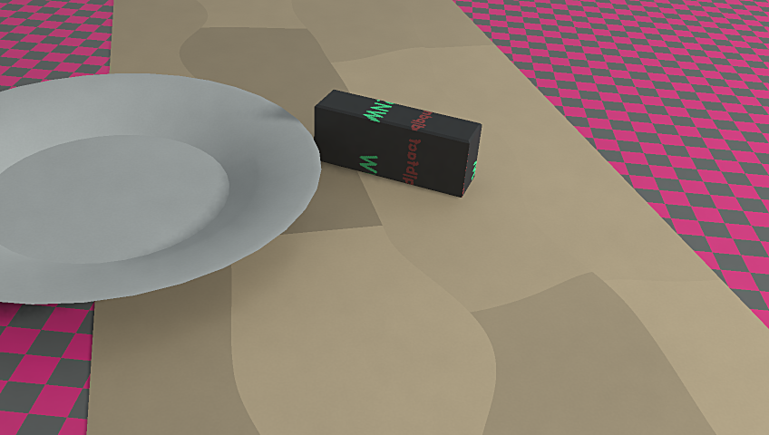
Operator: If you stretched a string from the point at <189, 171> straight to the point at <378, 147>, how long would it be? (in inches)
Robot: 2.9
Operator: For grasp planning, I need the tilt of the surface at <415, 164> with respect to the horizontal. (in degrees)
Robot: 90
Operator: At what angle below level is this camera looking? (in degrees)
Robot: 34
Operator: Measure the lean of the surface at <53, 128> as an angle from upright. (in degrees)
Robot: 62
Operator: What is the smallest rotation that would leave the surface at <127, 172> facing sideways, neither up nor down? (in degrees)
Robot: 90
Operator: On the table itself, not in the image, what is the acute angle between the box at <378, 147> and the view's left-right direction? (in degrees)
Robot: 22
